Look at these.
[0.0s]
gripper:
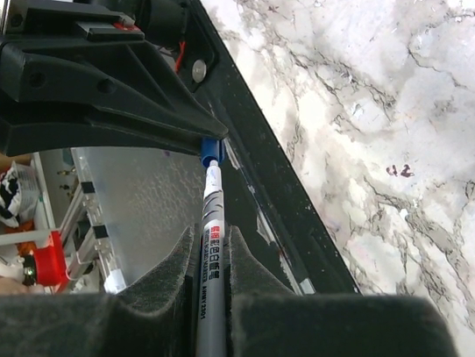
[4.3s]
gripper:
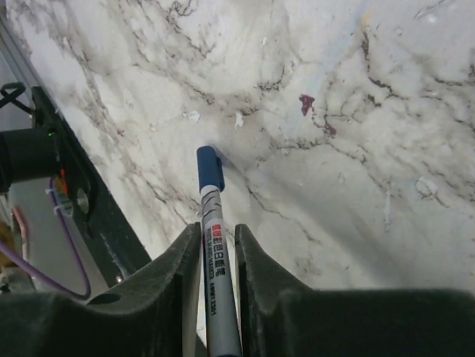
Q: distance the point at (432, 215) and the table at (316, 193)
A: about 51 millimetres
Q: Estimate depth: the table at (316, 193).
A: about 164 millimetres
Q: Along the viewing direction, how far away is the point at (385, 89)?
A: about 132 millimetres
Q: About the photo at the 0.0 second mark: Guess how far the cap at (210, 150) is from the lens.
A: about 212 millimetres
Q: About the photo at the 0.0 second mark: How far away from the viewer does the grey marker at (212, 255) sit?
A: about 119 millimetres
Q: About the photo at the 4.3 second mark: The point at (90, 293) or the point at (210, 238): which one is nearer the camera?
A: the point at (210, 238)
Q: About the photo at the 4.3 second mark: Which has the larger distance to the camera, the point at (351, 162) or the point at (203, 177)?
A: the point at (203, 177)
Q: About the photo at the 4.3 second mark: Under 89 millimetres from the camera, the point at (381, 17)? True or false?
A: false
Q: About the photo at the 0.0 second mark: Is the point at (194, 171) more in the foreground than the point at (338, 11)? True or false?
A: false
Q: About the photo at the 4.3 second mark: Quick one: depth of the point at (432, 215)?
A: about 128 millimetres
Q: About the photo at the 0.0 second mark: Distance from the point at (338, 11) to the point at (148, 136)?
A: about 219 millimetres
